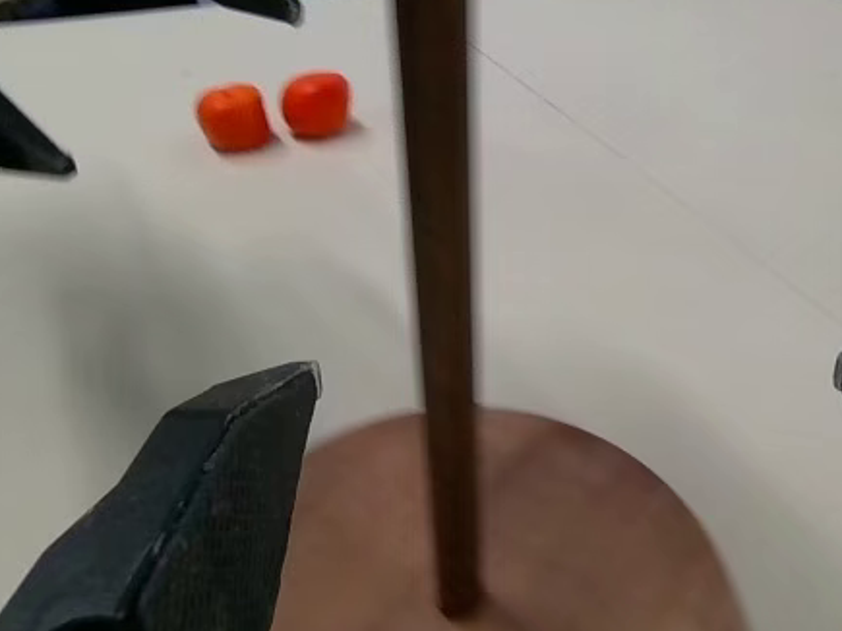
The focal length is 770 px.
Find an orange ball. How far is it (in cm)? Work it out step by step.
Location: (312, 101)
Edges: (283, 105), (349, 105)
Apparent size = 349 - 283 = 66 px
Real size ≈ 3.8 cm
Depth = focal length * real size / apparent size = 770 * 3.8 / 66 = 44.3 cm
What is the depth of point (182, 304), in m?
0.313
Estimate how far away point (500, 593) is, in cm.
19.4
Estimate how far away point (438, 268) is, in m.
0.119
